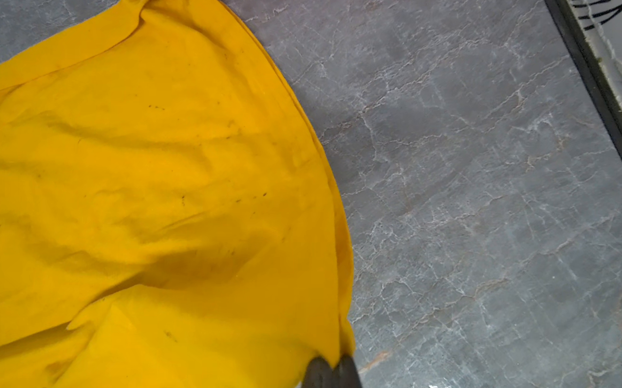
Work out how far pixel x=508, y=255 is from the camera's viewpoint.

About 25.3cm.

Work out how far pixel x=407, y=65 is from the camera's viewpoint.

About 28.9cm.

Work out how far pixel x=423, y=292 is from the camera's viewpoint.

About 25.7cm.

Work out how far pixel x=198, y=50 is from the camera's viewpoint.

About 30.0cm.

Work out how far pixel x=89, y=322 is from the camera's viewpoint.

About 27.2cm.

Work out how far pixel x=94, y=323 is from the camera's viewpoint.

About 27.0cm.

